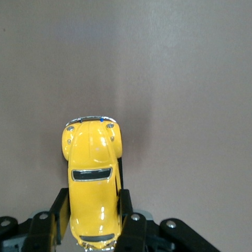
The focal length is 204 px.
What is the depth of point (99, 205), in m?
0.142
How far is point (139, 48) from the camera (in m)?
0.173
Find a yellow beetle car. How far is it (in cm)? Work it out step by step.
Pixel: (92, 173)
Edge pixels: (68, 183), (122, 182)
Apparent size = √((122 - 68)² + (183 - 182)²) = 54 px
Actual size ≈ 4.0 cm
Depth = focal length · actual size / apparent size = 204 · 4.0 / 54 = 15.1 cm
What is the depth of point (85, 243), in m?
0.147
